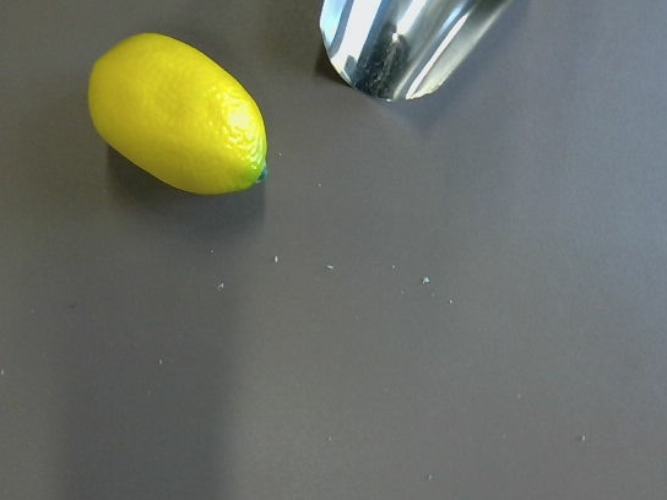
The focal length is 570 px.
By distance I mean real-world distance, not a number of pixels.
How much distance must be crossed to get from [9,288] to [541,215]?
29.0 centimetres

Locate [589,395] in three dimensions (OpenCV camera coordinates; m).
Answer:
(0.142, 0.081, 0.320)

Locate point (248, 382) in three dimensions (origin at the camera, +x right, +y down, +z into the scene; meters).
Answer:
(-0.046, 0.072, 0.308)

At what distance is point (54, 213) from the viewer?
0.298 meters

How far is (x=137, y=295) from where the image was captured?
0.303 metres

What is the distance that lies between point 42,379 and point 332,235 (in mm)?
175

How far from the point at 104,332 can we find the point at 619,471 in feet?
0.966

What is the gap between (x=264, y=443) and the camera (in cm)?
31.0

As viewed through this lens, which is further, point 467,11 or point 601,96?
point 601,96

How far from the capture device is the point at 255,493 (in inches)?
12.23

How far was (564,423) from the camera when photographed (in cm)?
32.0

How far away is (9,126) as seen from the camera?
0.968 feet

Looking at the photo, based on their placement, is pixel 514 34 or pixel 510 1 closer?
pixel 510 1

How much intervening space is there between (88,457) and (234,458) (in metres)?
0.079

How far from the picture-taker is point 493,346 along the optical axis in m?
0.315

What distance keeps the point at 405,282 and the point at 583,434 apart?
5.16 inches

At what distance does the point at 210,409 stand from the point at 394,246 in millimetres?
134

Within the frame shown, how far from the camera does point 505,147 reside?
0.311 metres

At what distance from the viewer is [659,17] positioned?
31.3 cm

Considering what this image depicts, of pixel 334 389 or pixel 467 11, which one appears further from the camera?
pixel 334 389

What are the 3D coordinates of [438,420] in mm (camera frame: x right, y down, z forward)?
(58, 94, 315)
